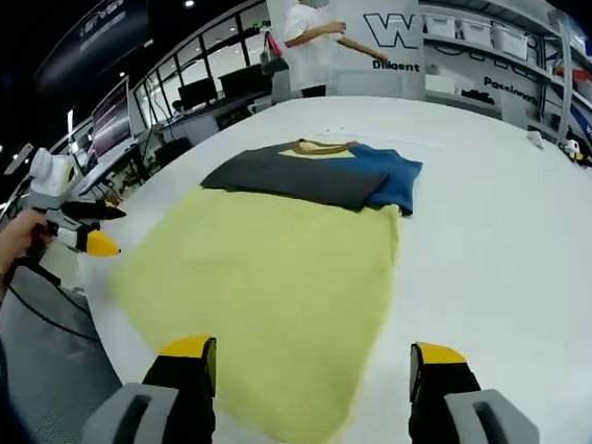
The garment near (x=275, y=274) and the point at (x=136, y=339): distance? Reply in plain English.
The vector from the garment near (x=275, y=274) to the point at (x=136, y=339) has a length of 6.9 in.
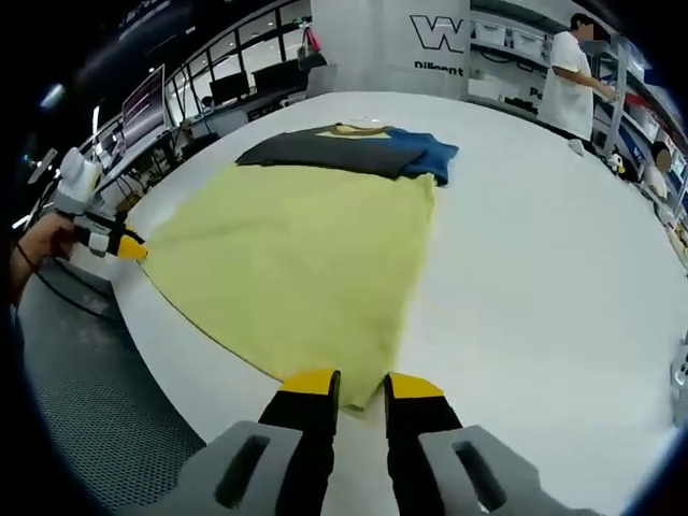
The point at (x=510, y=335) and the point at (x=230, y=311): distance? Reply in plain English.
The vector from the point at (x=510, y=335) to the point at (x=230, y=311) has a length of 8.0 in.
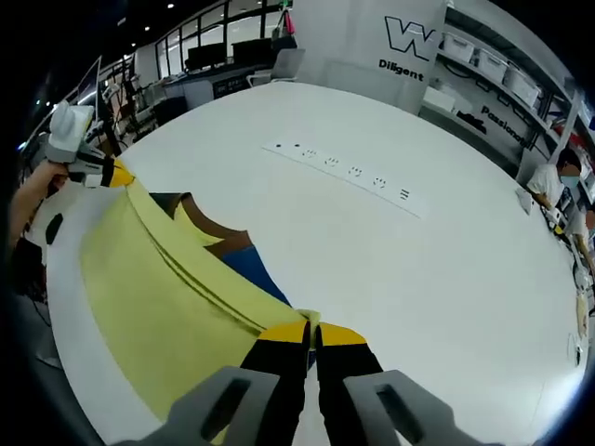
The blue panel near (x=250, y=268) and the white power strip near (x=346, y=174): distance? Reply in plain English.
The vector from the blue panel near (x=250, y=268) to the white power strip near (x=346, y=174) has a length of 7.8 in.
